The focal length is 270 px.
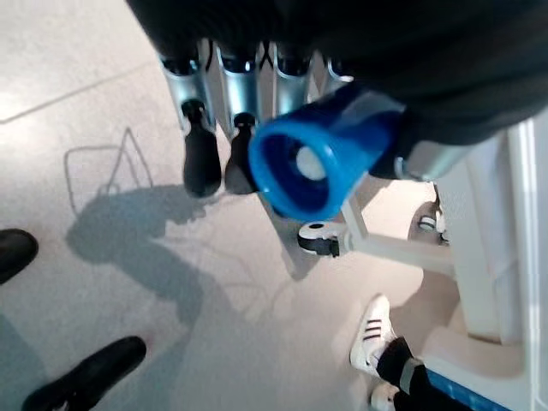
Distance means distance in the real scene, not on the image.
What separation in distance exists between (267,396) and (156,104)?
2.524 ft

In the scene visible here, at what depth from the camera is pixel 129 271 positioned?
535 millimetres

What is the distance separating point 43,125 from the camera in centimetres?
44.8

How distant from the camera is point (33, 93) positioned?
439 millimetres

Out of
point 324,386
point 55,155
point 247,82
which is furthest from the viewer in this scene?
point 324,386

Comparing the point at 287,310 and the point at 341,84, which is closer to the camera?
the point at 341,84

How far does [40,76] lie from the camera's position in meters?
0.442

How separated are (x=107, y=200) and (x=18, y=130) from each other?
16.2 cm

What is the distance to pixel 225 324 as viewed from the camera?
0.656m

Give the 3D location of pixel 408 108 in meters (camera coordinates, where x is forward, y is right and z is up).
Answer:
(0.072, 0.034, 0.029)

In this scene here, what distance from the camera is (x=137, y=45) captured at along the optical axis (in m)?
0.526

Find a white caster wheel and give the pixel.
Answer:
(318, 237)

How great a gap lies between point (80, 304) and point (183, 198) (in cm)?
27.0

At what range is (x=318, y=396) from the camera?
2.827ft

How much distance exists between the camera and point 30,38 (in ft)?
1.415

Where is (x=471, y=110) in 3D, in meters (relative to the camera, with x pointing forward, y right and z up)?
(0.061, 0.043, 0.024)

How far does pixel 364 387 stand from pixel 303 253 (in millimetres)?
631

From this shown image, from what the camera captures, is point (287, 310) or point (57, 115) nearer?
point (57, 115)
